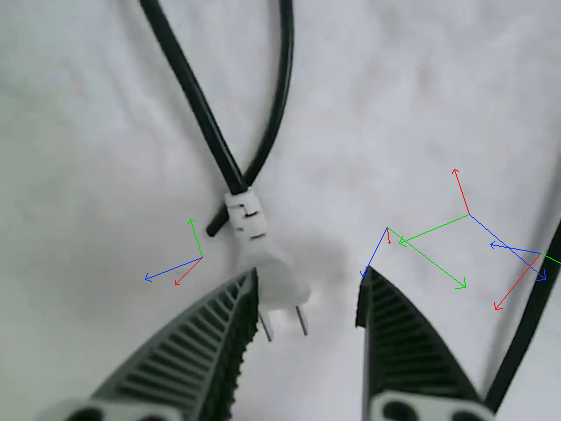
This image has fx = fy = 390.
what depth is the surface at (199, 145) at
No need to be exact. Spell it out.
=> one hundred twenty-three millimetres
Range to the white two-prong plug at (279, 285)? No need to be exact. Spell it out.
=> one hundred thirty-five millimetres
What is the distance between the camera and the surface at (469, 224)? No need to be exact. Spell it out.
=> one hundred twenty-seven millimetres
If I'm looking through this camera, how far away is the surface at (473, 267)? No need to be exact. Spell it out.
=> one hundred thirty-one millimetres
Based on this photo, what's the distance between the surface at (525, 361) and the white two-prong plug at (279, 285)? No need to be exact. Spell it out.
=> ninety-three millimetres
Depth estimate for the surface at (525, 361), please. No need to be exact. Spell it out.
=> one hundred forty-two millimetres
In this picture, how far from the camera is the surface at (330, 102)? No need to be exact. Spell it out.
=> one hundred seventeen millimetres
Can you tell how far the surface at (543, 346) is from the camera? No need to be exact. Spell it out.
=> one hundred forty millimetres
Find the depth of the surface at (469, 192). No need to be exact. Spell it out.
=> one hundred twenty-four millimetres
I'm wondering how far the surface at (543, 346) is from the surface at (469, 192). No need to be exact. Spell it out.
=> sixty-five millimetres
